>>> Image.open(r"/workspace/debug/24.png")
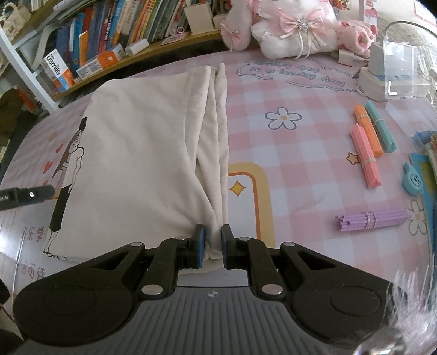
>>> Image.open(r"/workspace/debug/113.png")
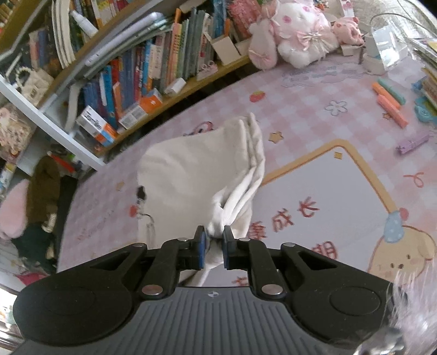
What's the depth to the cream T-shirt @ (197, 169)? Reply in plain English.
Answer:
Roughly 34.4 cm.
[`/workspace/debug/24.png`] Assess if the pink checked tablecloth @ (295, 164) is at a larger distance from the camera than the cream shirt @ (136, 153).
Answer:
No
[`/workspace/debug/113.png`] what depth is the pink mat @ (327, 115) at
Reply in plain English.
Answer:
Close to 29.1 cm.
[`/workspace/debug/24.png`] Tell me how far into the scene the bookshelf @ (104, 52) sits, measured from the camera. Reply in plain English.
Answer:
Maybe 41.5 cm.
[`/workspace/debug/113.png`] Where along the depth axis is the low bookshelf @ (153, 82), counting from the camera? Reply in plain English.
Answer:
Looks like 55.1 cm.
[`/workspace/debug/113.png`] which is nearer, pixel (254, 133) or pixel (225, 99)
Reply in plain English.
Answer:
Pixel (254, 133).
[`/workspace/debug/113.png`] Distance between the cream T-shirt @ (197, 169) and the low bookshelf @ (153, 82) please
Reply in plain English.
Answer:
It comes to 38.3 cm.
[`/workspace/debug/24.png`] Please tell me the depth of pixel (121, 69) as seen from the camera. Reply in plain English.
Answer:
That's 45.9 cm.
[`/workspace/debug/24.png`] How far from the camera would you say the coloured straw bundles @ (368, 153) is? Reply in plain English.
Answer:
Roughly 15.7 cm.
